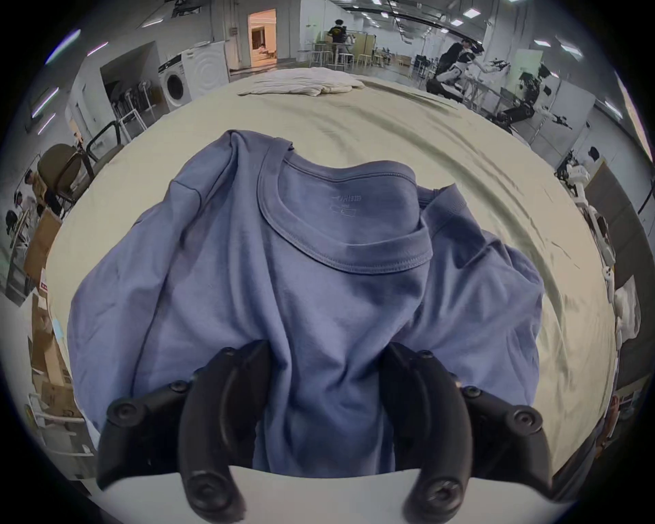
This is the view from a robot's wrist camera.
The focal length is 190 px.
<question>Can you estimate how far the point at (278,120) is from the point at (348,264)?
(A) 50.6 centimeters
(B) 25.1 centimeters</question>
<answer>B</answer>
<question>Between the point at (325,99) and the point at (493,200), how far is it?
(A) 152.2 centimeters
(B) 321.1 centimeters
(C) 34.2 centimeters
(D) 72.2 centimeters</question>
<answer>C</answer>
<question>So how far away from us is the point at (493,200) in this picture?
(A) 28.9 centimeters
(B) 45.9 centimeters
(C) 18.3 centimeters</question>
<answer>C</answer>
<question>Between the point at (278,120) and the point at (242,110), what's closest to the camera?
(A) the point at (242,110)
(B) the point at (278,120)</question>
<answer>B</answer>
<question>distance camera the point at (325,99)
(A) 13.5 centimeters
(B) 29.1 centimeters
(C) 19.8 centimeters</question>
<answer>B</answer>
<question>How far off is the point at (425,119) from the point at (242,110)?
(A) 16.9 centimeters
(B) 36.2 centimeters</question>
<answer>B</answer>
